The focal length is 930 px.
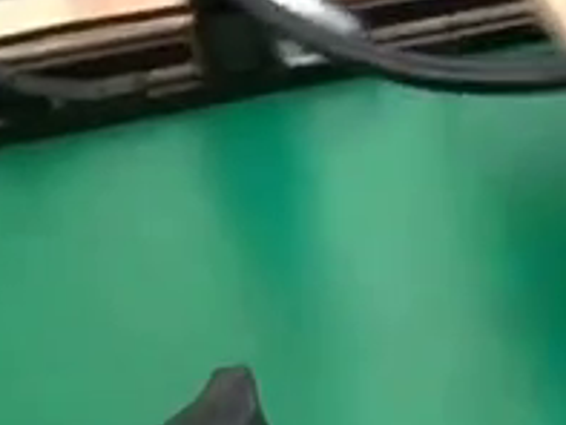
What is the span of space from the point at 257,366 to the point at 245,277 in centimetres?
6.4

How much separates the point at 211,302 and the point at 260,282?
0.097 feet

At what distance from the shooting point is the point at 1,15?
747mm

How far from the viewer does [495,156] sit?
59.6 cm

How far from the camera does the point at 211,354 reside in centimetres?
51.3

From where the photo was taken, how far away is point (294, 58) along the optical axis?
2.161 ft

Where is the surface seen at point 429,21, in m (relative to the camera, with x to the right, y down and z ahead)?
(0.109, -0.140, 0.680)

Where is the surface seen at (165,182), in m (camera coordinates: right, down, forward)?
(-0.071, -0.018, 0.613)

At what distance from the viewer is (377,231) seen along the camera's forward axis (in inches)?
22.18

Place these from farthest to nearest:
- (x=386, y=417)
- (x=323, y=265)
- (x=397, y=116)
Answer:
(x=397, y=116)
(x=323, y=265)
(x=386, y=417)

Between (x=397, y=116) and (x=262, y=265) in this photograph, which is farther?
(x=397, y=116)

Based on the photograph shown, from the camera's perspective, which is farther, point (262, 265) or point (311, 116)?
point (311, 116)

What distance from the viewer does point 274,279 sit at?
546 millimetres

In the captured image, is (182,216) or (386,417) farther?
(182,216)

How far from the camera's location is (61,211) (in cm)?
60.7

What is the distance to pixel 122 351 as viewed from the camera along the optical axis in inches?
20.59

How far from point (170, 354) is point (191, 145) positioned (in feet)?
0.561

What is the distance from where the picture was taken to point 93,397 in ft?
1.654

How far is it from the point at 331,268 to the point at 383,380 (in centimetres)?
8.5

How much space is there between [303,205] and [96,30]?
0.243 m

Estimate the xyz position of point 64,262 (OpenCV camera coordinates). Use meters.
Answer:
(-0.124, 0.030, 0.575)

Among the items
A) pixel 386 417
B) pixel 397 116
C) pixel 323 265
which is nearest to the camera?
pixel 386 417

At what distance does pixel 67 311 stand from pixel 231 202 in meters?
0.117
